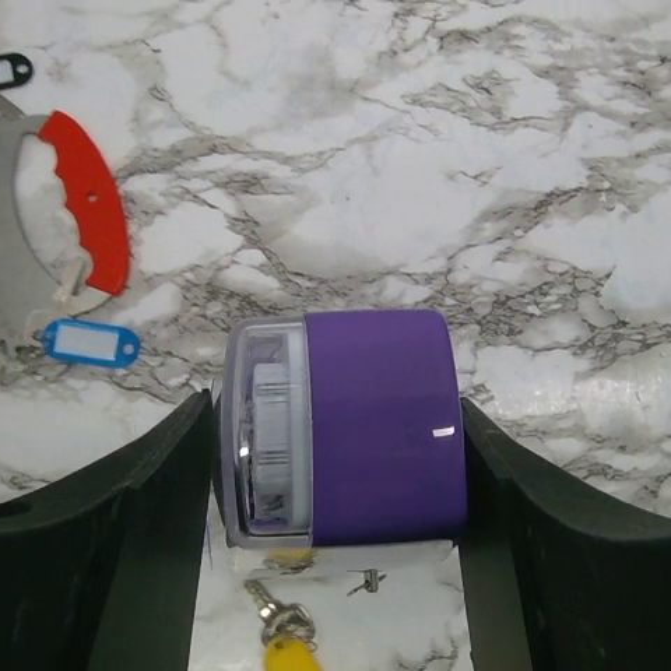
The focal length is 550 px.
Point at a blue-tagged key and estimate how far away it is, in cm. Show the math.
Pixel: (73, 341)
Edge pixels: (42, 336), (139, 350)
Apparent size = sqrt((139 - 42)^2 + (350 - 336)^2) = 98 px
Physical size ≈ 5.0 cm
Depth = focal length * physical size / apparent size = 550 * 5.0 / 98 = 28.1 cm
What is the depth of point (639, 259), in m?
0.325
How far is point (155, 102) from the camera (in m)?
0.325
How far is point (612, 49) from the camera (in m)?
0.354
